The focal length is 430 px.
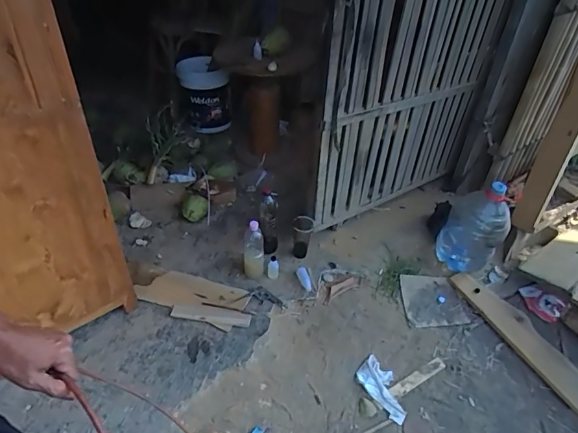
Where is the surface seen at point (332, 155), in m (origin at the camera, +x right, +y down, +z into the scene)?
(0.155, -0.216, 1.518)

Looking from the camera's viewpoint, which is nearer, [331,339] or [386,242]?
[331,339]

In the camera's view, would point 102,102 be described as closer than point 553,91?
No

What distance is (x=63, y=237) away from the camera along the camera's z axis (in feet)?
3.888

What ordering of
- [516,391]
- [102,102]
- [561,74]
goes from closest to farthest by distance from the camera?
1. [516,391]
2. [561,74]
3. [102,102]

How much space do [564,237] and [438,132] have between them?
720 mm

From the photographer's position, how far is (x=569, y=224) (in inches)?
76.60

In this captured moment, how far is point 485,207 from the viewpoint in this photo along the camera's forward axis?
1.616 m

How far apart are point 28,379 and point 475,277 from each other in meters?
1.664

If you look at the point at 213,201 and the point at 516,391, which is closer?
the point at 516,391

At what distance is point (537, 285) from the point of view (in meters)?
1.689

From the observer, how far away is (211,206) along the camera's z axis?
1.858 m

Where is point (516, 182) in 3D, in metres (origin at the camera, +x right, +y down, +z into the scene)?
(1.101, -0.165, 2.047)

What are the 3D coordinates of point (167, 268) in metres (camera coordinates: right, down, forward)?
(-0.463, 0.197, 1.642)

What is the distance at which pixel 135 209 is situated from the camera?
6.092 feet

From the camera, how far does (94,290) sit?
1.329m

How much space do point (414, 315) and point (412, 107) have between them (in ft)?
2.621

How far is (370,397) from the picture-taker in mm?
1419

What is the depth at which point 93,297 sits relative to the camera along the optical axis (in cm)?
134.2

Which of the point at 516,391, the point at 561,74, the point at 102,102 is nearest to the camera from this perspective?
the point at 516,391

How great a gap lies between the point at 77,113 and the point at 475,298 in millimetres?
1502

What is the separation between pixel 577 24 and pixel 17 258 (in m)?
1.992

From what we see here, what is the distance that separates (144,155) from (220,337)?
0.969m
